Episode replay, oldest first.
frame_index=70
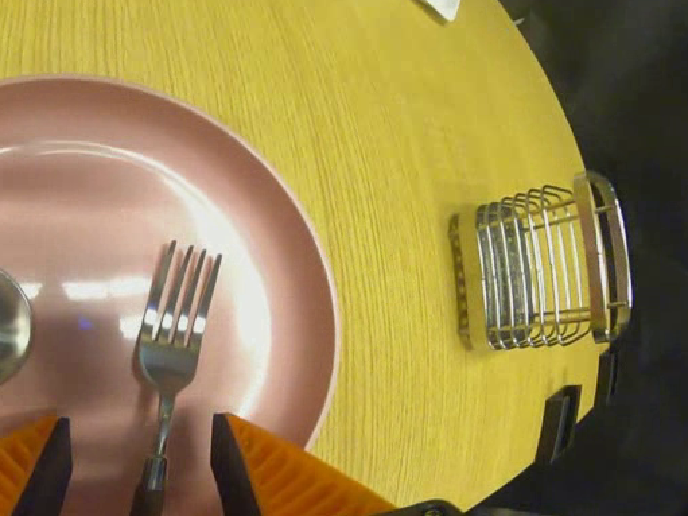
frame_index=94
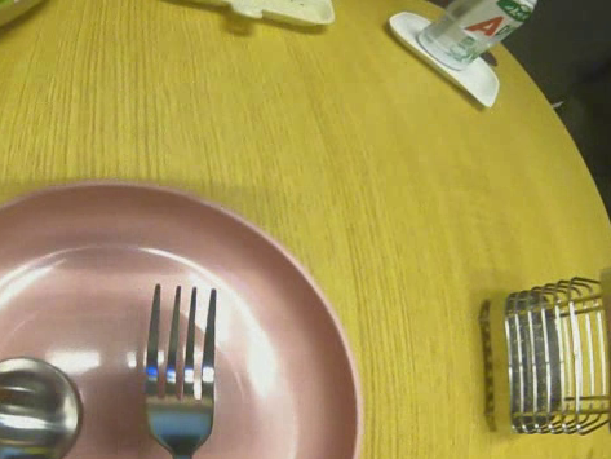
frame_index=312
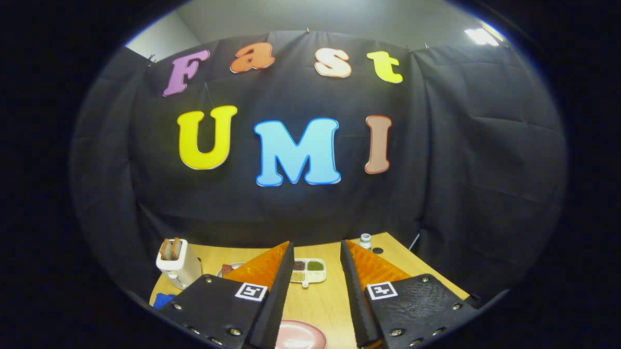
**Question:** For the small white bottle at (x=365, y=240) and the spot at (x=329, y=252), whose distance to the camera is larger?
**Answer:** the spot at (x=329, y=252)

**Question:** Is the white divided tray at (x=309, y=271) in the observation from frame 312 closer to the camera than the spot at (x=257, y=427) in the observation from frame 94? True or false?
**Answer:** false

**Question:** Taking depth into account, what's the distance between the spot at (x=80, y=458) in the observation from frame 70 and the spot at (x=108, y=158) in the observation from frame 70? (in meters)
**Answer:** approx. 0.135 metres

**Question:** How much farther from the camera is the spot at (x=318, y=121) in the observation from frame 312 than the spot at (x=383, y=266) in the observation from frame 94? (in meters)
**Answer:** 0.477 metres

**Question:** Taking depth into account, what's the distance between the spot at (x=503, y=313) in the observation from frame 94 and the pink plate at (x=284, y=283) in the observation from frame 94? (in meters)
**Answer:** approx. 0.167 metres

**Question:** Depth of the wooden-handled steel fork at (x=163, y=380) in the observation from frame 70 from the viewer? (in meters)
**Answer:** approx. 0.146 metres

